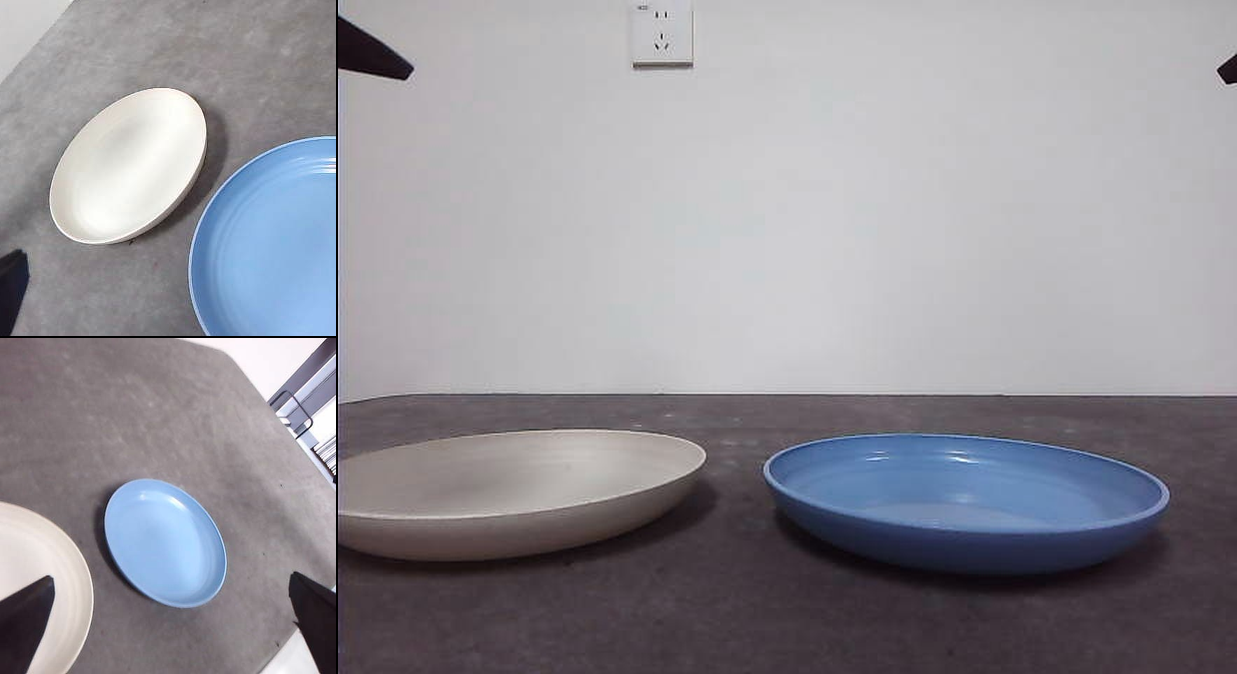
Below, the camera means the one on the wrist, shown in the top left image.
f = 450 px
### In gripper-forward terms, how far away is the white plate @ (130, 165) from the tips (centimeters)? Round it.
~37 cm.

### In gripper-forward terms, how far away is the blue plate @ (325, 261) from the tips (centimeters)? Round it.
~18 cm.

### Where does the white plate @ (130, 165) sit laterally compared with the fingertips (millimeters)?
71 mm left.

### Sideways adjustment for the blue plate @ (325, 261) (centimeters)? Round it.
10 cm right.

